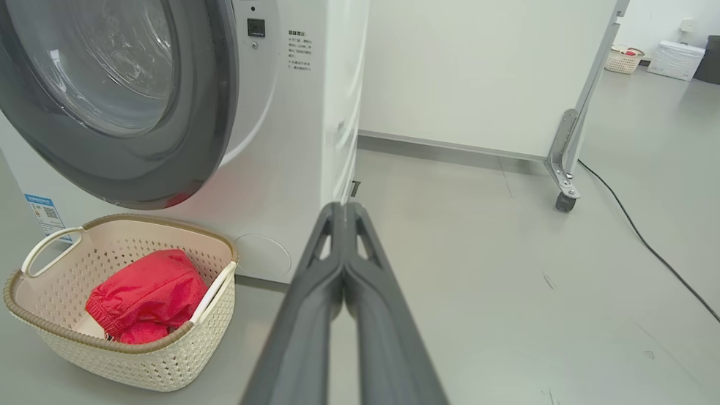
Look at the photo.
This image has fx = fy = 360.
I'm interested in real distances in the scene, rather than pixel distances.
The estimated distance from point (x=410, y=109) to point (x=236, y=377) is 0.88 m.
Of point (x=233, y=257) and point (x=188, y=193), the one in front from the camera's view is point (x=188, y=193).
Point (x=69, y=313) lies at roughly 0.53 m from the camera.
Measured from the camera, the farther of point (x=236, y=377) and point (x=410, y=109) is point (x=410, y=109).
Looking at point (x=551, y=203) and point (x=591, y=141), what sits nearer the lens is point (x=551, y=203).
Taking depth into account, point (x=69, y=313) and point (x=233, y=257) are 0.29 m apart.
The segment joining point (x=591, y=141) and point (x=551, y=203) has a length of 0.63 m.
